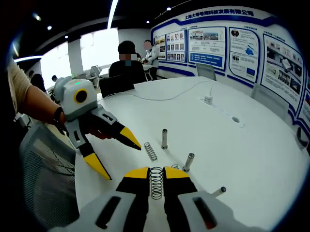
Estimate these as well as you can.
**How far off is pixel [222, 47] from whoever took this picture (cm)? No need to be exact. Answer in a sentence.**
The camera sees pixel [222, 47] at a depth of 142 cm.

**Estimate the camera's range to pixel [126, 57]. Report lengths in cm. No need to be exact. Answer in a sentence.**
From the viewpoint of this photo, pixel [126, 57] is 94 cm away.

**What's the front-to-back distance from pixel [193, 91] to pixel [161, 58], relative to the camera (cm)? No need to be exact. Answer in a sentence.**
The depth offset of pixel [161, 58] relative to pixel [193, 91] is 304 cm.

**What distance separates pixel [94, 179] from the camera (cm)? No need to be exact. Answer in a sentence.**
The distance from the camera to pixel [94, 179] comes out to 18 cm.

